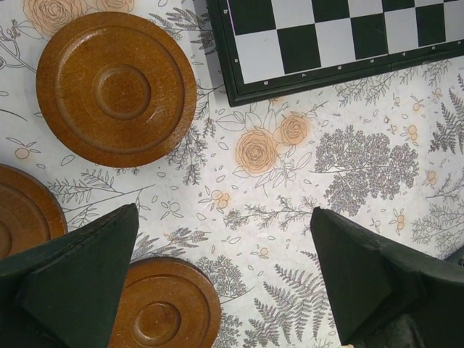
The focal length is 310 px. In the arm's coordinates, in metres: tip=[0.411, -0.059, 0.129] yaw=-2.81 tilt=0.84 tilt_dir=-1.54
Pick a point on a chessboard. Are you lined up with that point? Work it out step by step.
Chessboard: pixel (297, 45)
Going straight down, the gripper lands at: (183, 188)
Offset right in the picture ≈ 0.089 m
Offset up in the picture ≈ 0.116 m
Picture right, in the arm's axes = (cos(yaw), sin(yaw)) = (cos(-2.81), sin(-2.81)) = (-0.946, -0.326)
Picture up, in the arm's axes = (-sin(yaw), cos(yaw)) = (0.326, -0.946)
Move = offset right × picture right + offset up × picture up = 0.089 × (-0.946, -0.326) + 0.116 × (0.326, -0.946) = (-0.046, -0.139) m
Target = tip + move = (0.411, -0.059) + (-0.046, -0.139) = (0.365, -0.198) m
Distance to move = √((-0.046)² + (-0.139)²) = 0.146 m
Lined up (within 0.02 m)? 0.146 ≥ 0.02, so no
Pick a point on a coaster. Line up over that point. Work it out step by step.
Coaster: pixel (116, 86)
Going straight down, the gripper lands at: (183, 188)
Offset right in the picture ≈ -0.050 m
Offset up in the picture ≈ 0.078 m
Picture right, in the arm's axes = (cos(yaw), sin(yaw)) = (cos(-2.81), sin(-2.81)) = (-0.946, -0.326)
Picture up, in the arm's axes = (-sin(yaw), cos(yaw)) = (0.326, -0.946)
Move = offset right × picture right + offset up × picture up = -0.050 × (-0.946, -0.326) + 0.078 × (0.326, -0.946) = (0.073, -0.057) m
Target = tip + move = (0.411, -0.059) + (0.073, -0.057) = (0.484, -0.116) m
Distance to move = √(0.073² + (-0.057)²) = 0.093 m
Lined up before the move (within 0.02 m)? 0.093 ≥ 0.02, so no
